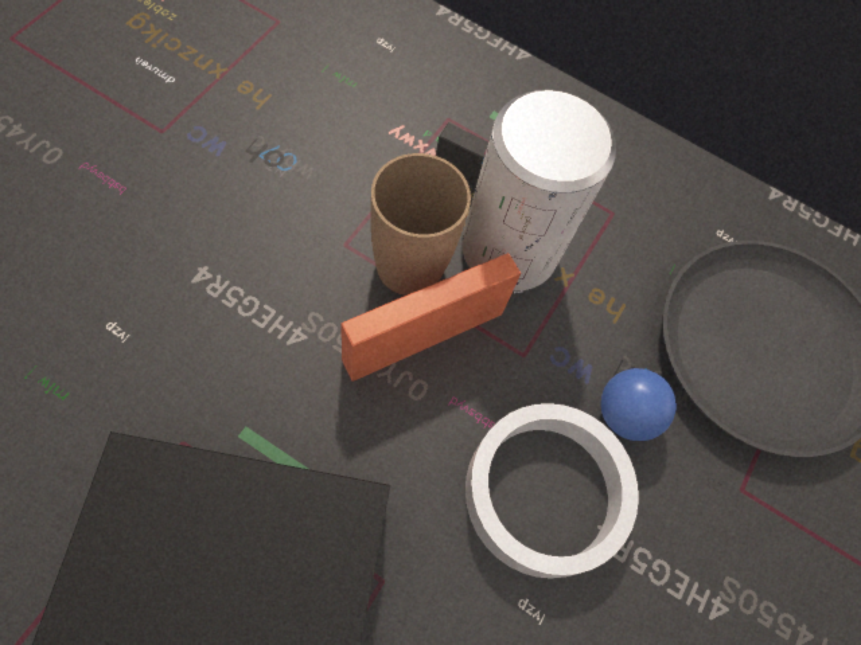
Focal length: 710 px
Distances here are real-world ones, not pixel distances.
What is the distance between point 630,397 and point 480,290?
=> 4.1in.
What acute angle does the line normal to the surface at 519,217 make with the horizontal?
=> 0 degrees.
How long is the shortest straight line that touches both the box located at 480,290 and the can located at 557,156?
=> 0.2in.
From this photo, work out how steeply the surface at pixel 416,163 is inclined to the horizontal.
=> 89 degrees.
